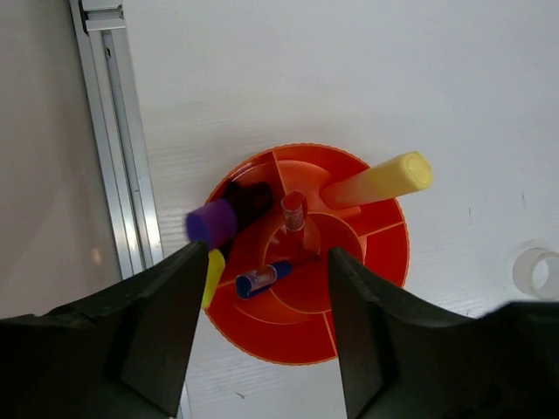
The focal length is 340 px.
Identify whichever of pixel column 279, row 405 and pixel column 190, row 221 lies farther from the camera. Pixel column 279, row 405.
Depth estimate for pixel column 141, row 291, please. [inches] 3.5 inches.
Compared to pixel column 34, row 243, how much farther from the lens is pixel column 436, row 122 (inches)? 2.2 inches.
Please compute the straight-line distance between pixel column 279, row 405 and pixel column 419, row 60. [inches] 14.3 inches.
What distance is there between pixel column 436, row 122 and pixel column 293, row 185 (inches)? 6.5 inches.
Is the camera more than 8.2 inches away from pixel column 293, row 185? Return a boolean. True
